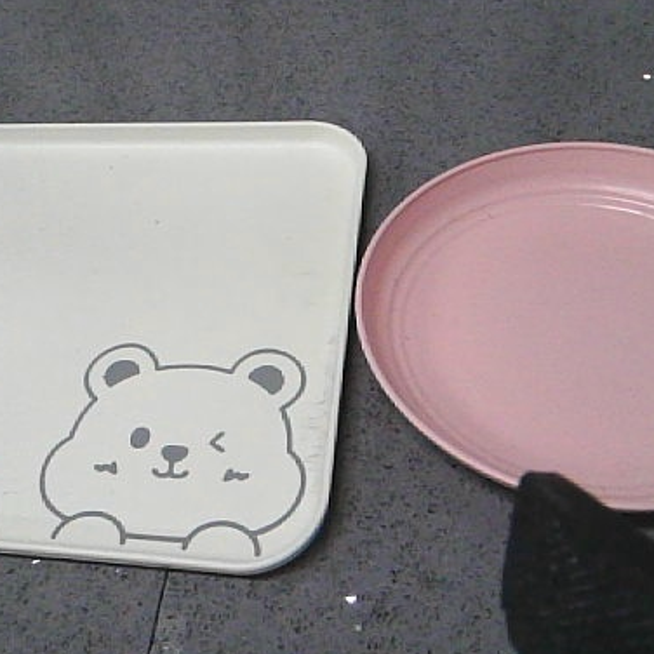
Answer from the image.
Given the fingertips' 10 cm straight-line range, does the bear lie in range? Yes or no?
No.
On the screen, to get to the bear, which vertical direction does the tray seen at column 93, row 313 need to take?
Down.
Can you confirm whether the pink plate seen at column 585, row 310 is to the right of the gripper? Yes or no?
Yes.
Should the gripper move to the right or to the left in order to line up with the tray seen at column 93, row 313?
Left.
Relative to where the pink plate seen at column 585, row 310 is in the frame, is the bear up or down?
Down.
